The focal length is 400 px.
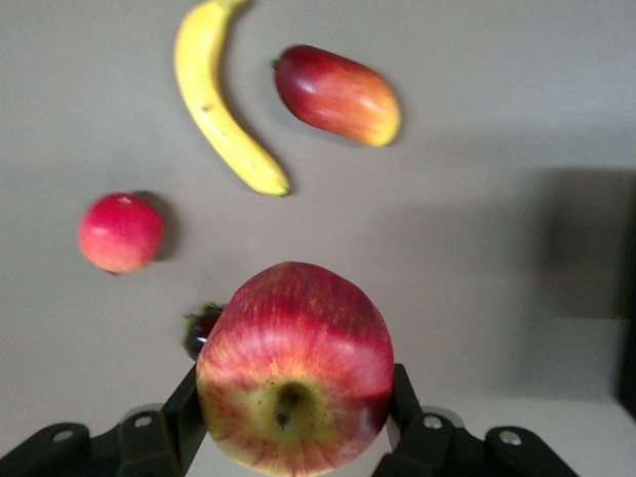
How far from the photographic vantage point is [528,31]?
13.90 inches

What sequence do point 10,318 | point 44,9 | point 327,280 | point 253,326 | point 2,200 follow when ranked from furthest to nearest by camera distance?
point 10,318 → point 2,200 → point 44,9 → point 327,280 → point 253,326

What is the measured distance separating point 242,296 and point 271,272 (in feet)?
0.054

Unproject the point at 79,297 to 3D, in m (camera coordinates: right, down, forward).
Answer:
(-0.283, 0.071, 0.472)

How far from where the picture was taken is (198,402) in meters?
0.135

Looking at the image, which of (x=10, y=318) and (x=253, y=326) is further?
(x=10, y=318)

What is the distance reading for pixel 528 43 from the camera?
355 millimetres

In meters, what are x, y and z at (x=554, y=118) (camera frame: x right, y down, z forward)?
(0.223, -0.113, 0.369)

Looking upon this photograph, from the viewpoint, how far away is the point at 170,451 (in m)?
0.093

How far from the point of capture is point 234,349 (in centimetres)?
12.3

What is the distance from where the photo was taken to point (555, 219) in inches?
15.44

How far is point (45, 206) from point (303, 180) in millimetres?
293

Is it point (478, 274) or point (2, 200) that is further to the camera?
point (2, 200)

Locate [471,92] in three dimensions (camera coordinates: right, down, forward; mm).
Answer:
(144, -137, 371)

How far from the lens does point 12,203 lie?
1.471 ft

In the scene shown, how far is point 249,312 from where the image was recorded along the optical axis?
0.422ft

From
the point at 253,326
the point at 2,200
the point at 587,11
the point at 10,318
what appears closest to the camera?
the point at 253,326

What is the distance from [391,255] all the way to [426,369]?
142mm

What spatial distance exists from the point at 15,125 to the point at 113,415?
36.5 centimetres

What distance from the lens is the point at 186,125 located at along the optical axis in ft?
1.337

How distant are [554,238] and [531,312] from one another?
8.3 cm

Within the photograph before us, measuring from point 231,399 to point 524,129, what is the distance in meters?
0.370

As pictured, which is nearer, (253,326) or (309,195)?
(253,326)
